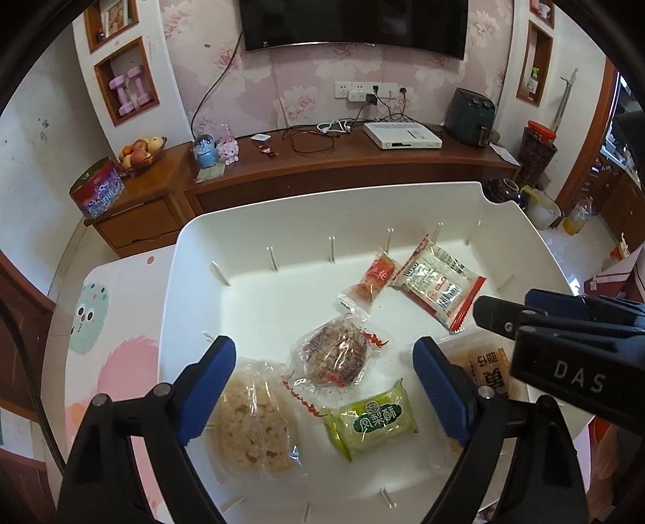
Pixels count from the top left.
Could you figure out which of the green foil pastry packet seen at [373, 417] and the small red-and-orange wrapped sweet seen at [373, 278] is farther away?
the small red-and-orange wrapped sweet

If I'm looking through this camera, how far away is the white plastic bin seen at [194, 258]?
around 7.4in

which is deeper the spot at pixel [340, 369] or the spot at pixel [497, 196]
the spot at pixel [497, 196]

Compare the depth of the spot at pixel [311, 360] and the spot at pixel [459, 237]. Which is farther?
the spot at pixel [459, 237]

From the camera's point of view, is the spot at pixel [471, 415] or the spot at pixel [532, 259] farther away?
the spot at pixel [532, 259]

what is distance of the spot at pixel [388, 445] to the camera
around 6.2in

